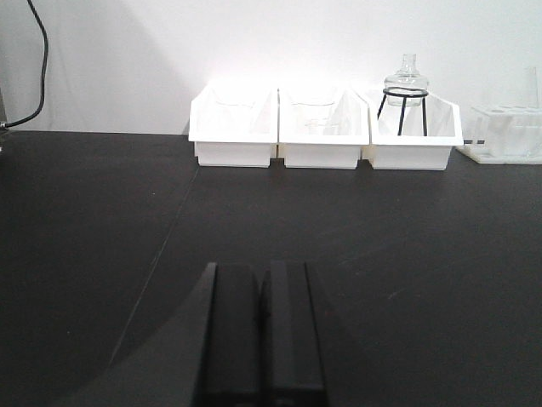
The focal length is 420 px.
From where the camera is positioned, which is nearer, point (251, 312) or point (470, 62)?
point (251, 312)

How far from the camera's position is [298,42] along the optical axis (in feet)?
2.74

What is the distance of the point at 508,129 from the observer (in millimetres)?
780

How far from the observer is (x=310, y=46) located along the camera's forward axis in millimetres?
840

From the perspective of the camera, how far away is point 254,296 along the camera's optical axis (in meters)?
0.10

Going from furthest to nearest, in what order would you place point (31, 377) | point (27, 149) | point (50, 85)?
point (50, 85), point (27, 149), point (31, 377)

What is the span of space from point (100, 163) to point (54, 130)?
0.834ft

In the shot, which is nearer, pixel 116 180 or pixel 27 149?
pixel 116 180

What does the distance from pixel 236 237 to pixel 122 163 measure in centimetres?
33.1

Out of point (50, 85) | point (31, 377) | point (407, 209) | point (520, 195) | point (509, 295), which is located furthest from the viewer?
point (50, 85)

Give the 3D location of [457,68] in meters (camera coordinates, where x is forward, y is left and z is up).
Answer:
(0.869, -0.383, 0.278)

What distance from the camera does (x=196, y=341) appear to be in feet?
0.27

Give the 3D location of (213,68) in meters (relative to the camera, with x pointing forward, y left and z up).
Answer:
(0.853, 0.117, 0.278)

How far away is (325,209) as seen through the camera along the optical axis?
0.59m

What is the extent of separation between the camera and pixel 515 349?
1.199 feet

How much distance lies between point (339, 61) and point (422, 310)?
594mm

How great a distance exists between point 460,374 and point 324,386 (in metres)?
0.32

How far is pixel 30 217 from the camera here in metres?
0.54

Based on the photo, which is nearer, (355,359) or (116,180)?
(355,359)

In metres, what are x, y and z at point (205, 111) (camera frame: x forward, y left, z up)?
(0.761, 0.120, 0.169)

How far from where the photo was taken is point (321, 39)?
835 mm

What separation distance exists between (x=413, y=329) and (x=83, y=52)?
793mm

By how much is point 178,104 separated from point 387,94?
0.43 meters
